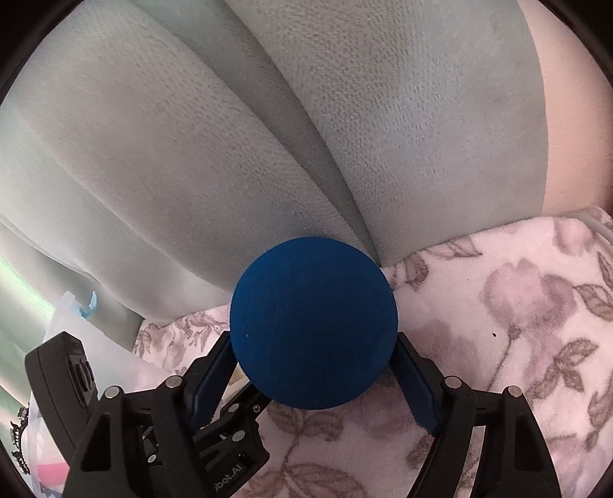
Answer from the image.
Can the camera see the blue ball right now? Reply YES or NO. YES
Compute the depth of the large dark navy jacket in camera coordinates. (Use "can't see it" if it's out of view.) can't see it
